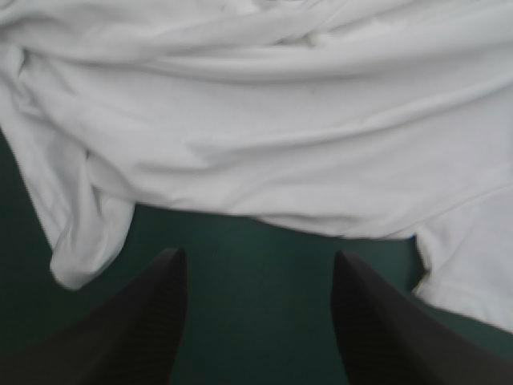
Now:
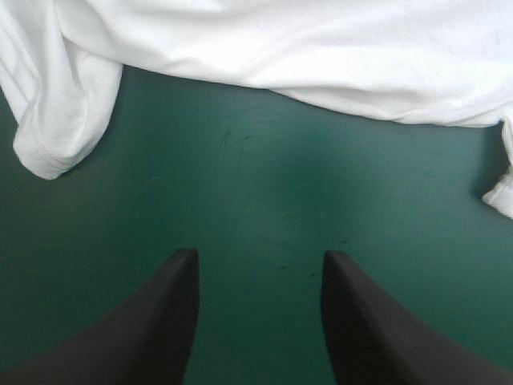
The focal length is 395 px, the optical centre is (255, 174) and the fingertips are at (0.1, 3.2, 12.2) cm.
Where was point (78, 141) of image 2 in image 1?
[100, 259]
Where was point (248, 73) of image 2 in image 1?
[230, 206]
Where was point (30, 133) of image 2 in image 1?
[63, 255]
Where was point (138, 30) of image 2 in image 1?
[148, 180]
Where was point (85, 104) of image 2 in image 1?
[106, 233]
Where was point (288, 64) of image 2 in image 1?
[259, 199]
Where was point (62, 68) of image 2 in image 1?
[90, 207]
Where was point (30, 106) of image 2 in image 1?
[64, 234]
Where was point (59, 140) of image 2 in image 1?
[86, 260]
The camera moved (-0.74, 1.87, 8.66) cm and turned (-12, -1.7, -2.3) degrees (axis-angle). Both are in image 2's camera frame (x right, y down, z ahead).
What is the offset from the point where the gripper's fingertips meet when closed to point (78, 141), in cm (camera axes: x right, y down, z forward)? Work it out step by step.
Match in image 1: (100, 259)
Lens distortion: small
Without the rotation = (100, 259) rotated by (12, 1.7, 2.3) degrees = (115, 169)
Parallax in x = 115 - 78 = 37 px
Pixels from centre = 115 - 255 = -140 px
Depth = (focal length * move right - pixels from centre * move ahead) / parallax = (395 * (-0.74) - (-140) * 8.66) / 37 = (-292.3 - (-1212.4)) / 37 = 920.1 / 37 = 24.9 cm
Right of the camera = (x - centre x) * depth / focal length = (78 - 255) * 24.9 / 395 = -11.2 cm
Down from the camera = (y - centre y) * depth / focal length = (141 - 174) * 24.9 / 395 = -2.1 cm
From the fingertips = (right, down, depth) - fingertips = (-11.2, -2.1, 24.9) - (0.1, 3.2, 12.2) = (-11.3, -5.3, 12.7) cm
Between the fingers? no
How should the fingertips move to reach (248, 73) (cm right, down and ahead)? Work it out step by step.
Match in image 1: (230, 206)
Lens distortion: small
Without the rotation = (230, 206) rotated by (12, 1.7, 2.3) degrees = (242, 122)
Parallax in y = 122 - 73 = 49 px
Pixels from centre = 122 - 174 = -52 px
Depth = (focal length * move down - pixels from centre * move ahead) / parallax = (395 * 1.87 - (-52) * 8.66) / 49 = (738.65 - (-450.32)) / 49 = 1188.97 / 49 = 24.3 cm
Right of the camera = (x - centre x) * depth / focal length = (248 - 255) * 24.3 / 395 = -0.4 cm
Down from the camera = (y - centre y) * depth / focal length = (73 - 174) * 24.3 / 395 = -6.2 cm
From the fingertips = (right, down, depth) - fingertips = (-0.4, -6.2, 24.3) - (0.1, 3.2, 12.2) = (-0.5, -9.4, 12.1) cm
Between the fingers? no
